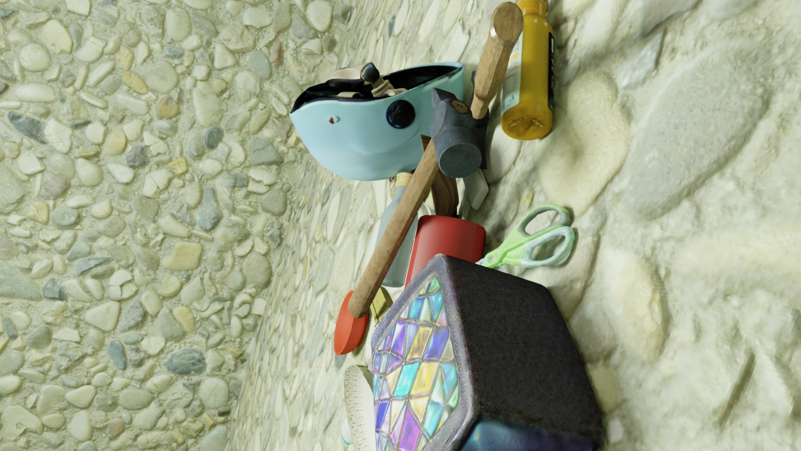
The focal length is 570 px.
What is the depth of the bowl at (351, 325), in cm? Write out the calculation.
Edge pixels: (353, 291), (337, 355)
Physical size ≈ 12.3 cm
Size in pixels = √((353 − 337)² + (355 − 291)²) = 66 px
Depth = focal length × physical size ÷ size in pixels = 570 × 12.3 ÷ 66 = 106.2 cm
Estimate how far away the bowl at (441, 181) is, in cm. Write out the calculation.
Edge pixels: (429, 136), (444, 216)
Physical size ≈ 10.1 cm
Size in pixels = √((444 − 429)² + (216 − 136)²) = 81 px
Depth = focal length × physical size ÷ size in pixels = 570 × 10.1 ÷ 81 = 71.1 cm
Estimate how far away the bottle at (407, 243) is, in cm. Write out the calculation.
Edge pixels: (410, 172), (384, 285)
Physical size ≈ 16.5 cm
Size in pixels = √((410 − 384)² + (285 − 172)²) = 116 px
Depth = focal length × physical size ÷ size in pixels = 570 × 16.5 ÷ 116 = 81.1 cm
